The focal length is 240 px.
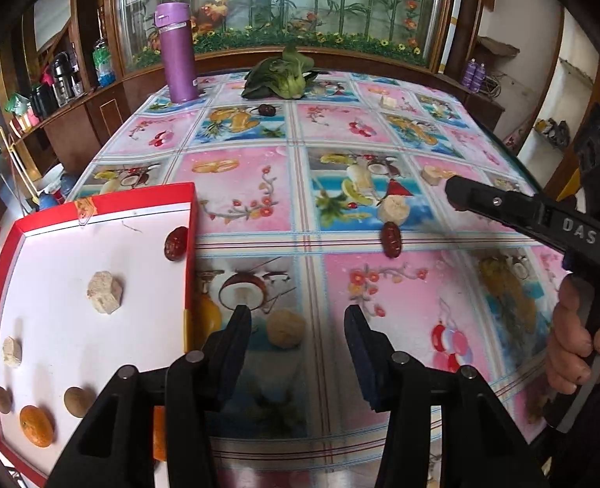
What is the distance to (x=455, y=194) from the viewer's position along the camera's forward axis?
13.0 cm

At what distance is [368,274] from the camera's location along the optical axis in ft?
0.570

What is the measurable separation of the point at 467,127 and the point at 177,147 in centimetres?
59.2

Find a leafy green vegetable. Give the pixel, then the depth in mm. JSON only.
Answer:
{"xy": [281, 77], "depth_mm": 329}

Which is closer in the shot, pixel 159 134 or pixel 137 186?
pixel 137 186

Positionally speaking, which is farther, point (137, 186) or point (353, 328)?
point (137, 186)

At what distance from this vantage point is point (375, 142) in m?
0.292

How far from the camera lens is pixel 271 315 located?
0.493ft

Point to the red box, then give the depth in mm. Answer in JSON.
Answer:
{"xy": [103, 205], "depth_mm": 166}

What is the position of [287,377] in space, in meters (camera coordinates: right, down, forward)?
(-0.007, 0.079, 0.127)

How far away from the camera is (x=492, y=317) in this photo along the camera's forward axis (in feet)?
0.500

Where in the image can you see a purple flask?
(176, 48)

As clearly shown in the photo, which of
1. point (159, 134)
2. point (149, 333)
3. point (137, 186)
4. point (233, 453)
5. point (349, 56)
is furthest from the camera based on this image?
point (349, 56)

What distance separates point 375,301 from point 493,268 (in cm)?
14.6

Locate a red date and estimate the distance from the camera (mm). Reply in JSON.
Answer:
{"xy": [176, 244], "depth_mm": 159}

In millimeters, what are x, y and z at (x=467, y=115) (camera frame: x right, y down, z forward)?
(441, -341, 453)

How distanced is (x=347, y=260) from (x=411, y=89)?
1.816 ft

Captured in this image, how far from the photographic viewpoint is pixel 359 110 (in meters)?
0.361

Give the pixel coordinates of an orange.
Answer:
[36, 426]

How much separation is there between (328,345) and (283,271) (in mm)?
61

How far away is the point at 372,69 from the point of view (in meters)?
1.018

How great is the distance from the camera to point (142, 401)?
54 millimetres
